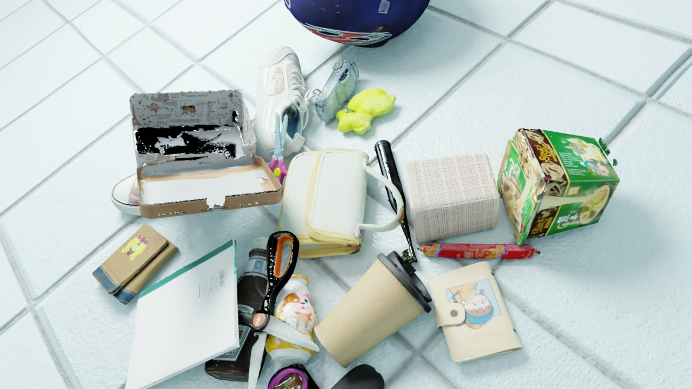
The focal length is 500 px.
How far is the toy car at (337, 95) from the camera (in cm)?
85.5
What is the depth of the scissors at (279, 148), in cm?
78.2
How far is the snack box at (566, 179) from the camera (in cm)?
62.2
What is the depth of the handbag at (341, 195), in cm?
71.4
